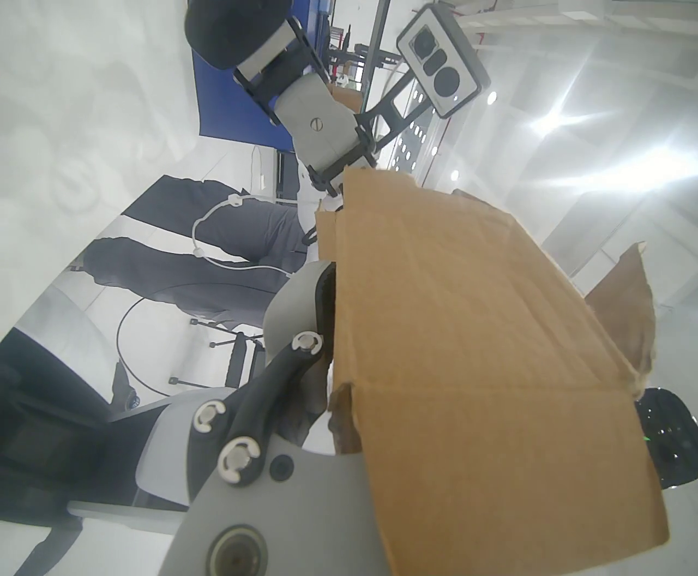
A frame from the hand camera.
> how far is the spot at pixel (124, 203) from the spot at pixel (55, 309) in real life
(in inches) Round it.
17
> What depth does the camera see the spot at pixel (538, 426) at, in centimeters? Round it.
6
